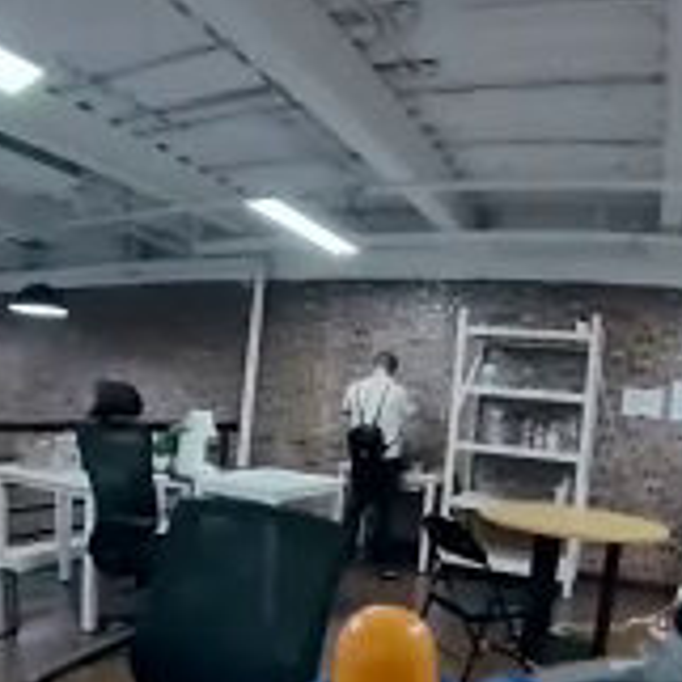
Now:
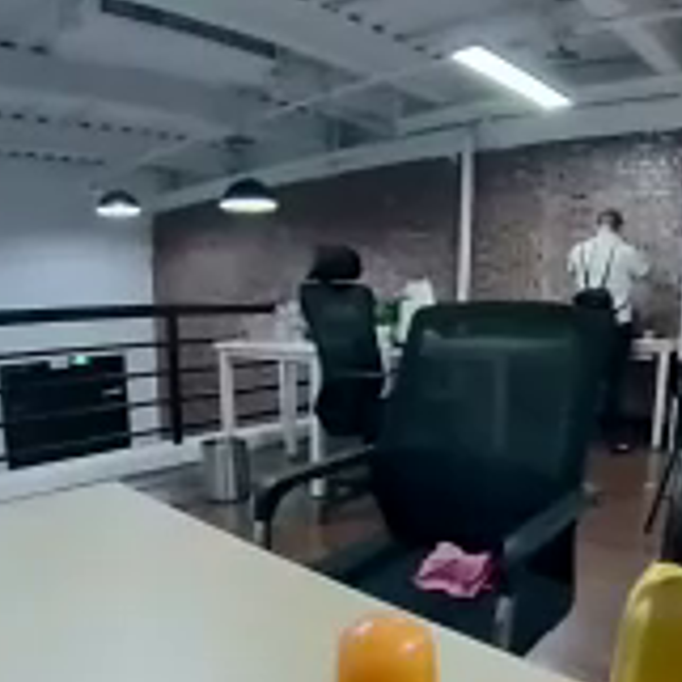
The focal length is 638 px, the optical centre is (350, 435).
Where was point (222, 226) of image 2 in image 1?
[9, 324]
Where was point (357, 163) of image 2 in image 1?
[153, 276]
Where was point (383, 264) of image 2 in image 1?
[169, 380]
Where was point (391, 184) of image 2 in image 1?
[184, 301]
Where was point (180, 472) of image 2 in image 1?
out of view
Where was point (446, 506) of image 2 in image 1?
out of view
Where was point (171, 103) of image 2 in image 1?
out of view
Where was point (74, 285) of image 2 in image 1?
out of view
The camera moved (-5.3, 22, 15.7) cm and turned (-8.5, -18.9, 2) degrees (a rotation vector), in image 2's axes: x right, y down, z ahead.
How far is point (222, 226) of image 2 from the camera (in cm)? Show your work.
Same point in image 1: (9, 324)
Lens distortion: too large to triangulate
Depth by eye ≈ 643.6 cm
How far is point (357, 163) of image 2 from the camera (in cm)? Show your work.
Same point in image 1: (153, 276)
Lens distortion: too large to triangulate
Depth by eye ≈ 554.8 cm
